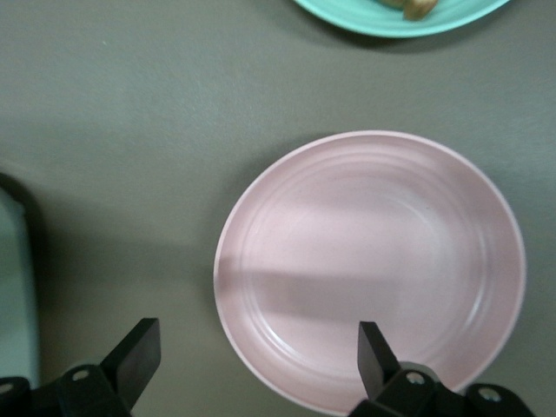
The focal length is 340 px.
The left-right offset of the light blue plate near (361, 16) with respect to the end effector is 0.058 meters right.
Measured against the claw, the pink plate near (377, 226) lies right.
The depth of the light blue plate near (361, 16) is 0.199 meters.
The picture puts the pink plate near (377, 226) at a depth of 0.236 meters.
